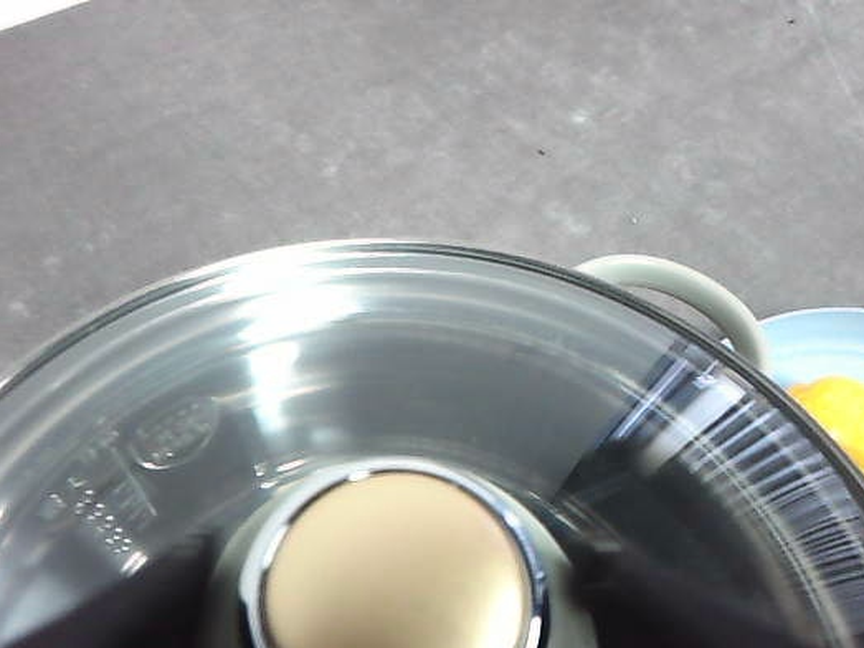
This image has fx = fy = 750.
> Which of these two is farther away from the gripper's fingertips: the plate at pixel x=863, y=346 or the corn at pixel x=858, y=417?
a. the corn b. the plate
b.
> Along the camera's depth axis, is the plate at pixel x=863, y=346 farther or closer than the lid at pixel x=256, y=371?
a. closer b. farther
b.
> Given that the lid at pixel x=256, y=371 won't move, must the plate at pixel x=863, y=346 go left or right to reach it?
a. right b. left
b.
